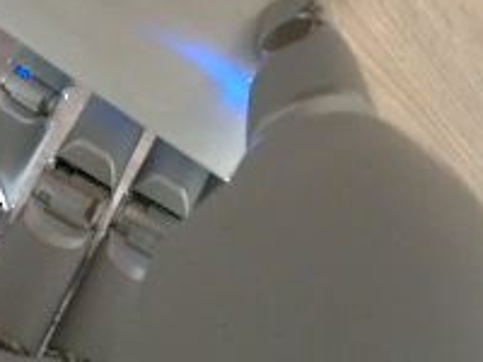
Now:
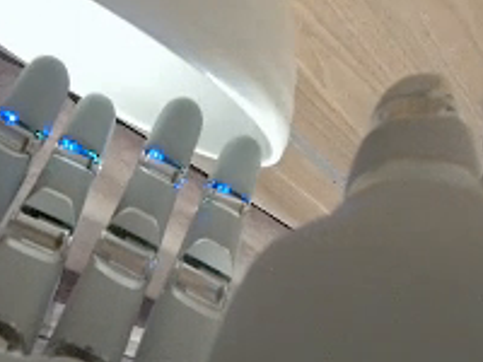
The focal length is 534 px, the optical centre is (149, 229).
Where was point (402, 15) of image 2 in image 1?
[458, 62]
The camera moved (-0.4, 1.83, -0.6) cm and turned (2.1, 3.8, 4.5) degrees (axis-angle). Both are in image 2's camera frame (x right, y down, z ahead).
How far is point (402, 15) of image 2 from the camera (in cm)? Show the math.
Same point in image 1: (458, 62)
Lens distortion: small, but non-square pixels can throw off triangulation
Estimated depth ≈ 18.5 cm
